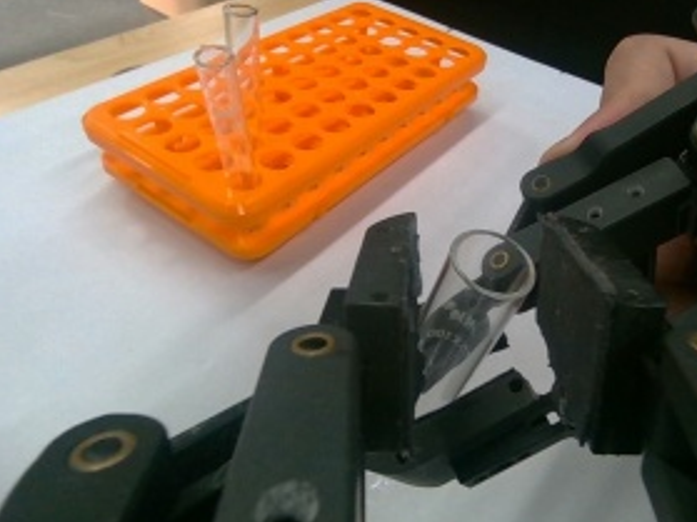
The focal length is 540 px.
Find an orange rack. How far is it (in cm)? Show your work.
Pixel: (368, 73)
Edges: (144, 194), (482, 59)
Span in pixels = sqrt((482 - 144)^2 + (194 - 59)^2) = 364 px
Actual span ≈ 23.8 cm
Distance = focal length * actual span / span in pixels = 540 * 23.8 / 364 = 35.3 cm
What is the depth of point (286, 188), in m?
0.27
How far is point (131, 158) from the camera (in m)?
0.28
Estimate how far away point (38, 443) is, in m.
0.21
